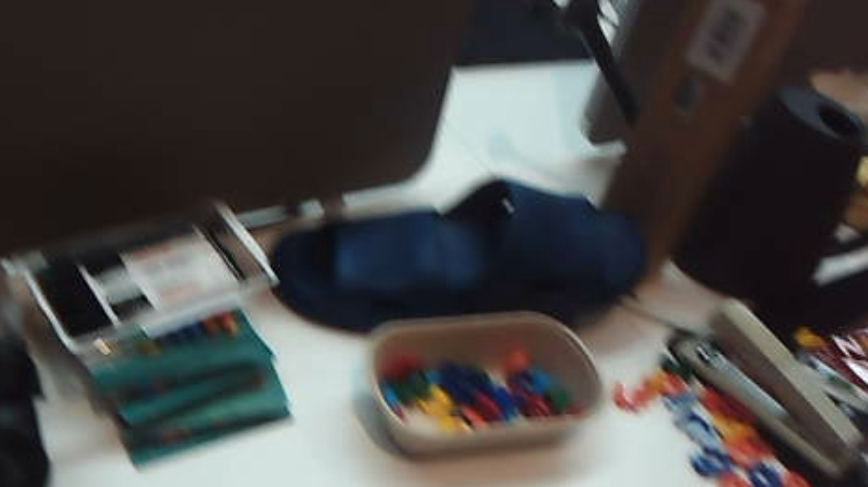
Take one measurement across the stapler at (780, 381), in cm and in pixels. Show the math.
Physical size ≈ 5.4 cm
Opposite edges: (753, 413), (797, 363)
Size in pixels = √((797 - 753)² + (413 - 363)²) = 67 px
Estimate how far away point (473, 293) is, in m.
0.715
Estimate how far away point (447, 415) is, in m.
0.684
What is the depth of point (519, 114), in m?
1.035
